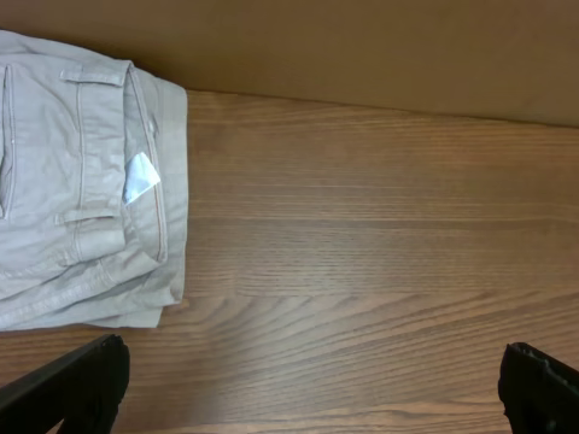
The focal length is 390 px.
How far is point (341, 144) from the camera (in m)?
0.52
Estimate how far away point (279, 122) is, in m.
0.50
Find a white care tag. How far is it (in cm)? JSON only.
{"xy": [141, 180], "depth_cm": 39.1}
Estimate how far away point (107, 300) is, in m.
0.35
